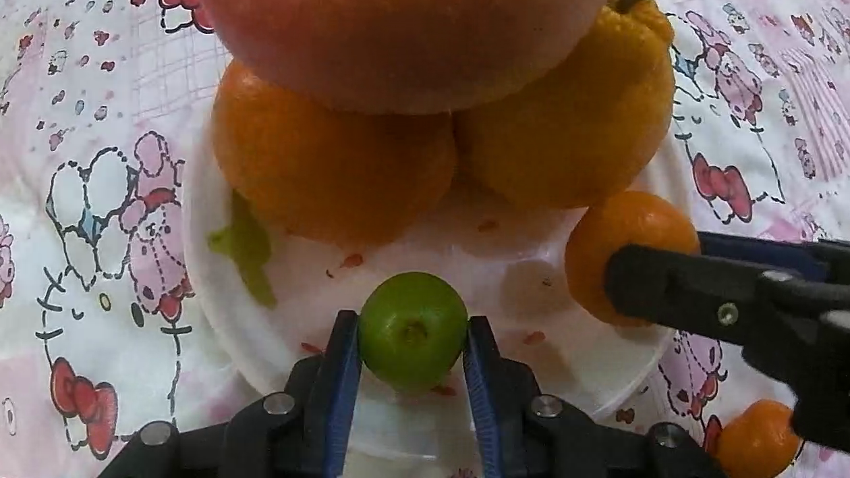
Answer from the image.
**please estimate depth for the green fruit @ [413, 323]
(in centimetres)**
11 centimetres

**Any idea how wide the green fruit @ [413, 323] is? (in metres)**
0.03 metres

